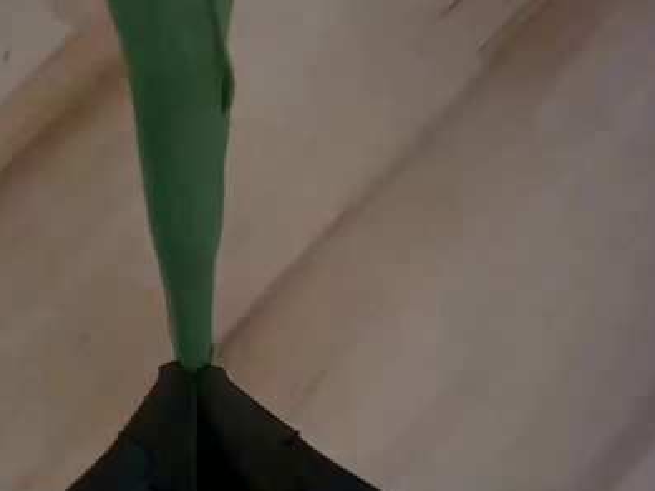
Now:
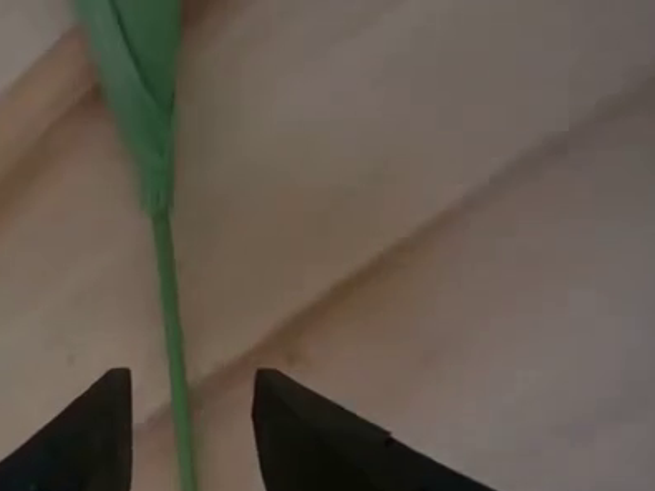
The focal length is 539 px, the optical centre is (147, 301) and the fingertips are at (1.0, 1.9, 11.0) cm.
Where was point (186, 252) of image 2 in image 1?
[97, 324]
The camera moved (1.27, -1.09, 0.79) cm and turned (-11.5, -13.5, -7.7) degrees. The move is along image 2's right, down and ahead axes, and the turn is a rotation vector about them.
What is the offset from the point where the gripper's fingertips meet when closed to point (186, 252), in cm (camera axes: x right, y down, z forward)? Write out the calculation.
In image 1: (97, 324)
Lens distortion: small
Without the rotation = (97, 324) rotated by (11.5, 13.5, 7.7) degrees = (230, 216)
Parallax in x = 230 - 186 = 44 px
Pixels from centre = 230 - 147 = 83 px
Depth = (focal length * move right - pixels from centre * move ahead) / parallax = (539 * 1.27 - 83 * 0.79) / 44 = (684.53 - 65.57) / 44 = 618.96 / 44 = 14.1 cm
Right of the camera = (x - centre x) * depth / focal length = (186 - 147) * 14.1 / 539 = 1.0 cm
Down from the camera = (y - centre y) * depth / focal length = (252 - 301) * 14.1 / 539 = -1.3 cm
Offset = (right, down, depth) - fingertips = (1.0, -1.3, 14.1) - (1.0, 1.9, 11.0) = (0.0, -3.2, 3.1) cm
Between the fingers? no
